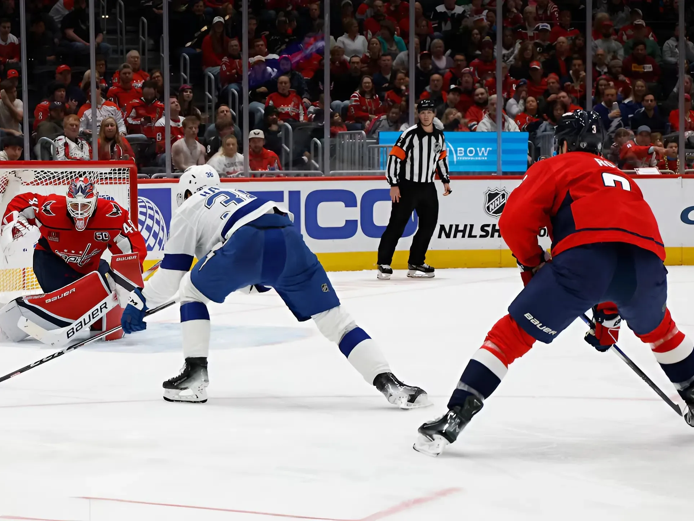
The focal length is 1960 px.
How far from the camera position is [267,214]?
7.21m

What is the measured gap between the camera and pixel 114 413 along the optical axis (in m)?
6.96

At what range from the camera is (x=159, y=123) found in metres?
16.6

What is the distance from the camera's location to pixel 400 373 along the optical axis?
28.4ft

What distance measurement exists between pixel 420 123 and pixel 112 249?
253 inches

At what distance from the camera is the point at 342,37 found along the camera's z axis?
1842 centimetres

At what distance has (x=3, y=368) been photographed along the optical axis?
8.89 meters

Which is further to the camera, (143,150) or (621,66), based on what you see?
(621,66)

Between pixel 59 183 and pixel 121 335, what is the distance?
1472 mm

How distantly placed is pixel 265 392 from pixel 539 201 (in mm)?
2412

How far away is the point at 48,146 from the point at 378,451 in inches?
403

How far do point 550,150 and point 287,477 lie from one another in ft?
44.3

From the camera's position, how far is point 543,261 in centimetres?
581

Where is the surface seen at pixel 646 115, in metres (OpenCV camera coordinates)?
(2.91, -1.41, 19.09)

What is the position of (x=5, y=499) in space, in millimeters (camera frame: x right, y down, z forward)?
(-856, 598, 4910)

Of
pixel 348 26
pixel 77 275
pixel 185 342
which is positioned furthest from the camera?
pixel 348 26

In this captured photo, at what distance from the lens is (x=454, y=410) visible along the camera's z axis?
5697 millimetres

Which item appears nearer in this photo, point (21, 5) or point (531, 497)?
point (531, 497)

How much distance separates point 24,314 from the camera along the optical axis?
33.1ft

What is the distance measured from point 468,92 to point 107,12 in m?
3.99

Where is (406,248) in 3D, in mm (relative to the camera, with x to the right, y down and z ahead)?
(548, -116, 18190)

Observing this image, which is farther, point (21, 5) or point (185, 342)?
point (21, 5)

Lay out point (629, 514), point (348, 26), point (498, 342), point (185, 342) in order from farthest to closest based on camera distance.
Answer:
point (348, 26) → point (185, 342) → point (498, 342) → point (629, 514)
